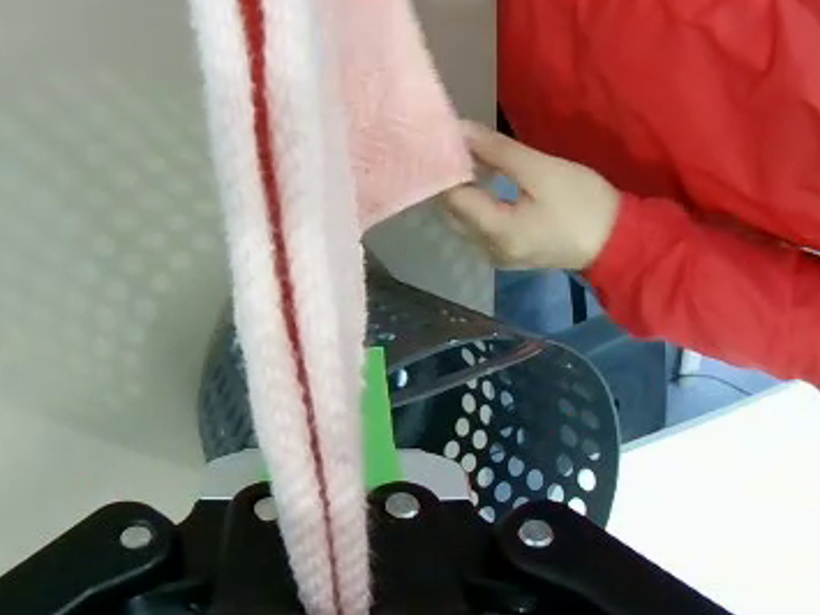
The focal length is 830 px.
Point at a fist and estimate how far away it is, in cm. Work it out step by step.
Position in the image: (560, 220)
Edge pixels: (505, 266), (547, 156)
Size in the image = √((547 − 505)² + (266 − 156)²) = 118 px
Real size ≈ 7.4 cm
Distance from the camera = focal length × real size / size in the image = 830 × 7.4 / 118 = 52.1 cm
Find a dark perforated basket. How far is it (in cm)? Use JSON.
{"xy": [504, 401], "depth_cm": 56.9}
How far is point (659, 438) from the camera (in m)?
0.774
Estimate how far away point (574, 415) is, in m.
0.499
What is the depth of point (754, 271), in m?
0.457
